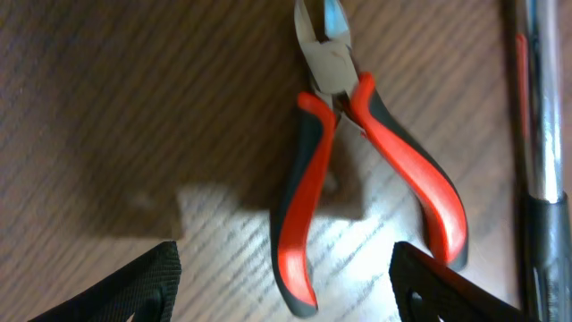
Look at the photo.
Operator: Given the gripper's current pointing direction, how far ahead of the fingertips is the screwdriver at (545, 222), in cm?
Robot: Along the tool axis, the screwdriver at (545, 222) sits beyond the tool tip by 1.6 centimetres.
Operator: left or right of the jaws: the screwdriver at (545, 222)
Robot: To center on the screwdriver at (545, 222), the arm must translate right.
